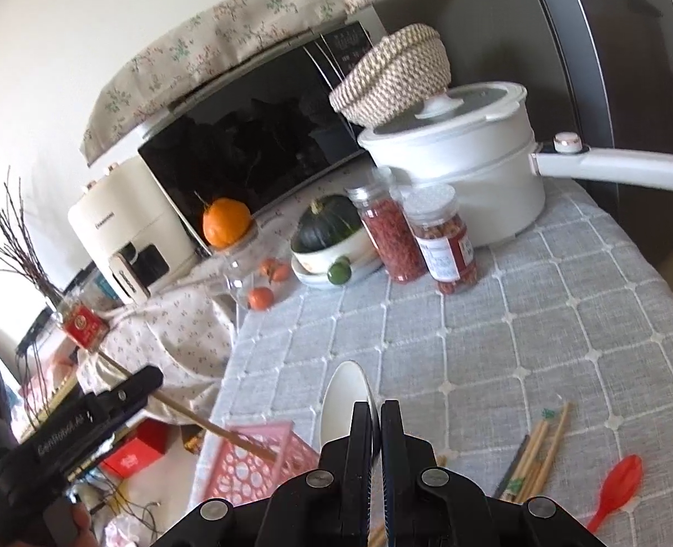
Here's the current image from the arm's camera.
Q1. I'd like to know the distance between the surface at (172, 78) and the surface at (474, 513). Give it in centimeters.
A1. Around 62.6 cm.

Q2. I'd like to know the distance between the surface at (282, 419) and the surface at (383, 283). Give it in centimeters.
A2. Around 22.8 cm.

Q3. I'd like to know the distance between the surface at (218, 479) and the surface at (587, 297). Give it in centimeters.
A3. Around 38.7 cm.

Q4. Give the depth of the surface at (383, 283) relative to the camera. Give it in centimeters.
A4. It's about 47.4 cm away.

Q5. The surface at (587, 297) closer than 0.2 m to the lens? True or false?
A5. false

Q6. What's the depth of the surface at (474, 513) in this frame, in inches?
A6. About 2.1 in.

